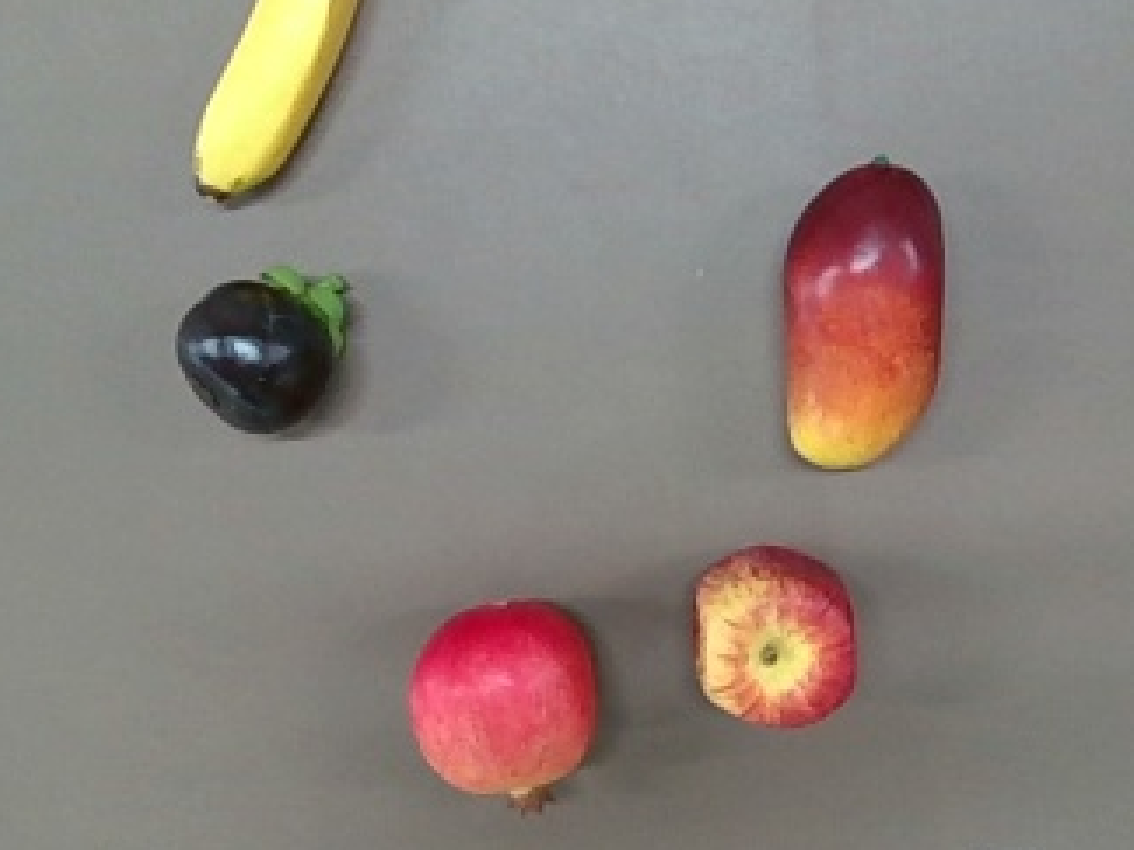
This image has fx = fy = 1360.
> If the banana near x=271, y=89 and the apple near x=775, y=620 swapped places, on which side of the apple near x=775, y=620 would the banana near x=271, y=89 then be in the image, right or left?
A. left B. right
B.
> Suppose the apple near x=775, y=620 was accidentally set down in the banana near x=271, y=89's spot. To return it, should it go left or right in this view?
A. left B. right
B.
